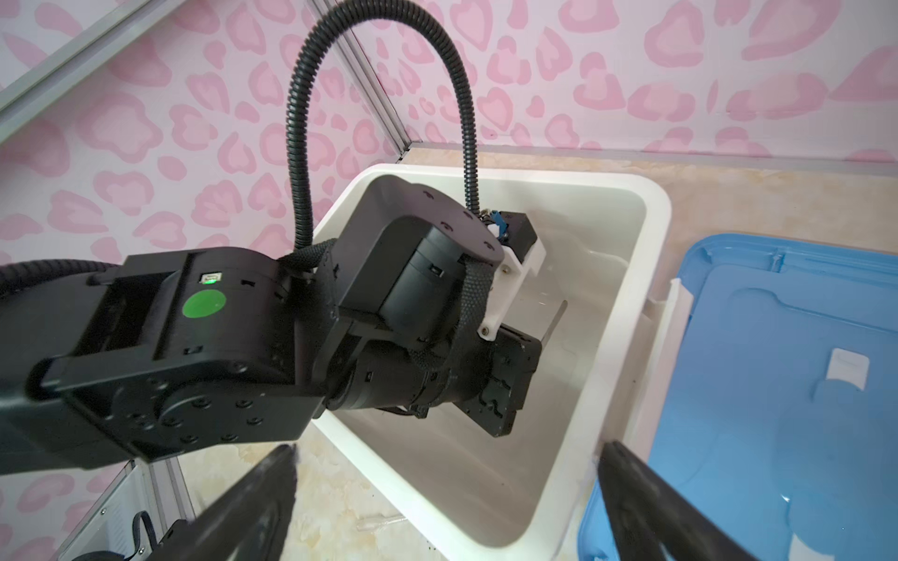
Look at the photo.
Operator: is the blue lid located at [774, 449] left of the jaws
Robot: No.
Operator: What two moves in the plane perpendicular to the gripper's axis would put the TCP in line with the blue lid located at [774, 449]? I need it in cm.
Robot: right by 24.8 / down by 12.3
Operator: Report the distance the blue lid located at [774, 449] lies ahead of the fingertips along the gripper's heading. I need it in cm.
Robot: 9.3
